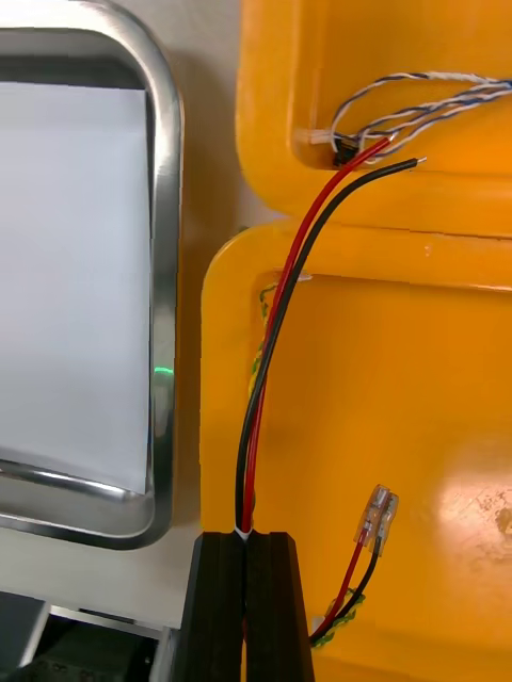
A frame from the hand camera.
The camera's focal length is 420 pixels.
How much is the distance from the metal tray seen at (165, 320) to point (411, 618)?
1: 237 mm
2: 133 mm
1
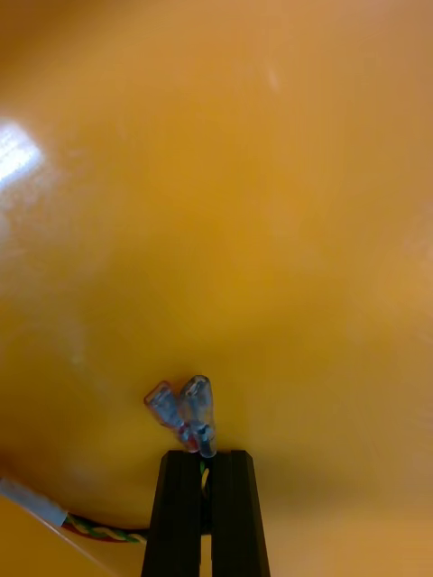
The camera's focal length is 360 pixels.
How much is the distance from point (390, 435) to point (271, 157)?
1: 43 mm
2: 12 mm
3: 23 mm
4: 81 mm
4
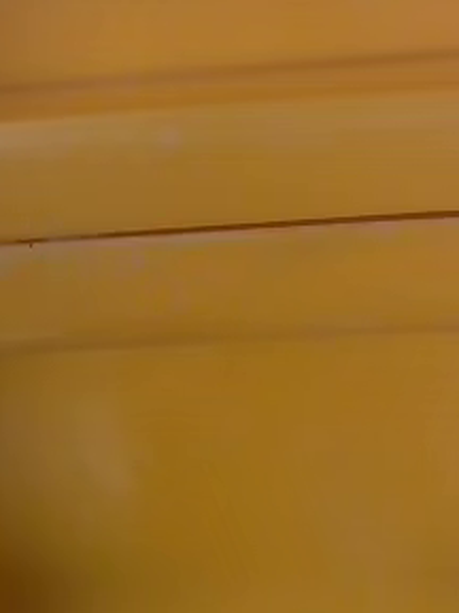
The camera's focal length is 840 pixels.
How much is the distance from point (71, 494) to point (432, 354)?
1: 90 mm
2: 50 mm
1
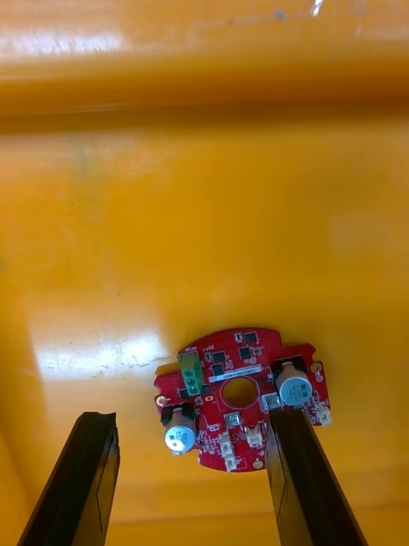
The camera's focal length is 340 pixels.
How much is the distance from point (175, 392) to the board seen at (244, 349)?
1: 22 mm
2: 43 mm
2
